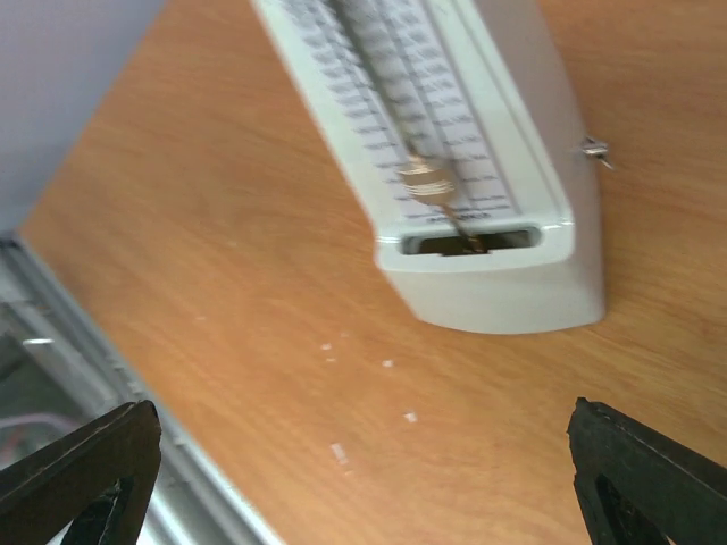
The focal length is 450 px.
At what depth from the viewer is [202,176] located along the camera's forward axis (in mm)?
394

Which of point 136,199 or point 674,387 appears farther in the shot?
point 136,199

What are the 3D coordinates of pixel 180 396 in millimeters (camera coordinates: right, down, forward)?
(-127, 90, 314)

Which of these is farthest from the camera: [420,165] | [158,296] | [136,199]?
[136,199]

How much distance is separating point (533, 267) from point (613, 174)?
0.327ft

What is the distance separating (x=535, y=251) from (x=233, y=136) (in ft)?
1.019

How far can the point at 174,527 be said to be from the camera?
0.278 meters

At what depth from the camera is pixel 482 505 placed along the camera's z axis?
200 millimetres

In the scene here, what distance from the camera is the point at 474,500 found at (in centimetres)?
20.2

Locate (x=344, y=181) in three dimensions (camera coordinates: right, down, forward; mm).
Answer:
(-11, -61, 309)

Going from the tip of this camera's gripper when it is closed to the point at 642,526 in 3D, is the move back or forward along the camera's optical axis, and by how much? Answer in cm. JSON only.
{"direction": "back", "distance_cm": 1.8}

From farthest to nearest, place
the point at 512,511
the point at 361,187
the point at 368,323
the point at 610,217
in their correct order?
the point at 368,323
the point at 610,217
the point at 512,511
the point at 361,187

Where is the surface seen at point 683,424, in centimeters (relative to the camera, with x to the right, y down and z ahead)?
(12.8, 6.2, 17.5)

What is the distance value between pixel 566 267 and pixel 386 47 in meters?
0.100

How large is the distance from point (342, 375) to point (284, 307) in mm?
66

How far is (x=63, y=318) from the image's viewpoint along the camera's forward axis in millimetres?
415

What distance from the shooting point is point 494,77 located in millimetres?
118

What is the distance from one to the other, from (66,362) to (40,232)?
20.9 centimetres

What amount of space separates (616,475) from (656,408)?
131 mm

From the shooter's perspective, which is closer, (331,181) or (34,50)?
(331,181)

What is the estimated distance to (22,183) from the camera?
0.593 meters

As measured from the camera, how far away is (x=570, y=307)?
0.613 ft

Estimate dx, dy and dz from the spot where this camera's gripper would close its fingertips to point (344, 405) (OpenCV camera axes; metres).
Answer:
(-0.009, 0.043, 0.155)

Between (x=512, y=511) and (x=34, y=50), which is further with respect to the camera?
(x=34, y=50)

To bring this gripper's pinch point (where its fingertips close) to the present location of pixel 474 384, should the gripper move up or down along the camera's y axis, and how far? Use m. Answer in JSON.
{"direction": "down", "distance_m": 0.023}

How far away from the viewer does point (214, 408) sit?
29.5 centimetres

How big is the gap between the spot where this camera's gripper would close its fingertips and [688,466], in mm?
57
